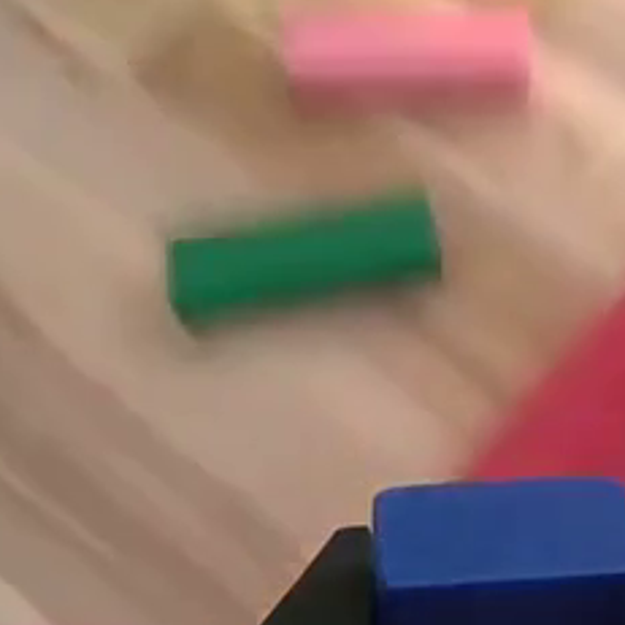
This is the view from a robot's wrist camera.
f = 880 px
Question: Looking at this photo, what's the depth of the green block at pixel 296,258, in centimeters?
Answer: about 23.9 centimeters

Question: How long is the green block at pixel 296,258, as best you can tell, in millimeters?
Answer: about 73 millimeters

